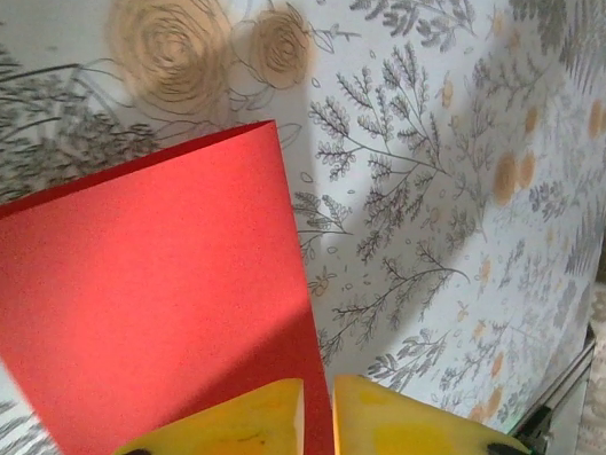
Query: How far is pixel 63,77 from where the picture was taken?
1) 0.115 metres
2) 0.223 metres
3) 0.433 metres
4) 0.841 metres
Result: 1) 0.115 metres
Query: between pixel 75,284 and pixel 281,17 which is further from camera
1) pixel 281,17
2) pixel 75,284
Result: 1) pixel 281,17
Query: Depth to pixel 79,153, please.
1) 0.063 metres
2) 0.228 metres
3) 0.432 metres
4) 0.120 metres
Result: 4) 0.120 metres
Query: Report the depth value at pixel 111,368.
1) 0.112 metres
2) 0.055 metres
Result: 1) 0.112 metres
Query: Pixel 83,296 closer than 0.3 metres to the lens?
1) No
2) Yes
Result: 2) Yes
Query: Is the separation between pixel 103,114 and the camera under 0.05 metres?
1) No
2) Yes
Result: 1) No
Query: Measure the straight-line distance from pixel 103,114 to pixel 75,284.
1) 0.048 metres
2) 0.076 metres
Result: 1) 0.048 metres
